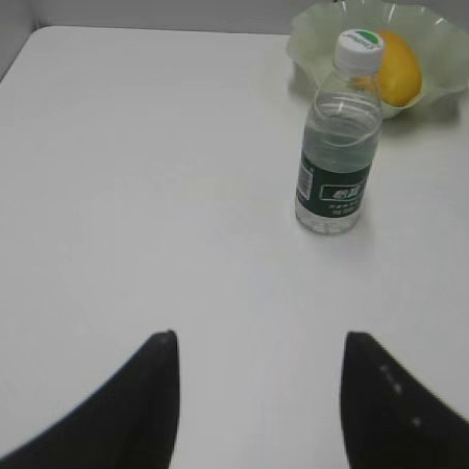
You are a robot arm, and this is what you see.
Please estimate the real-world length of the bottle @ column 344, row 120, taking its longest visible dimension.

Around 17.1 centimeters.

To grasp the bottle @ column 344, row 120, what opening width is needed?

Around 5.6 centimeters.

